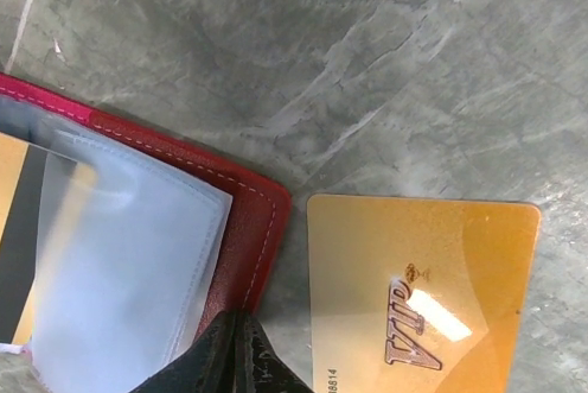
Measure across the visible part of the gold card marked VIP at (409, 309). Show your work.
True size ~ 5.3 cm
Edges: (312, 306), (520, 314)
Size in pixels = sqrt((520 - 312)**2 + (314 - 306)**2) = 208 px
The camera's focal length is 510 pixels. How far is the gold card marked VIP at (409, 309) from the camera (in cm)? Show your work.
Depth = focal length * true size / size in pixels = 510 * 5.3 / 208 = 13.0 cm
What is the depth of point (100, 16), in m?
0.12
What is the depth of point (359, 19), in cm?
10.7
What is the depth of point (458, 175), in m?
0.12
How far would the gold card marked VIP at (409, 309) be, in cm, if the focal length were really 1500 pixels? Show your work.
Depth = focal length * true size / size in pixels = 1500 * 5.3 / 208 = 38.2 cm
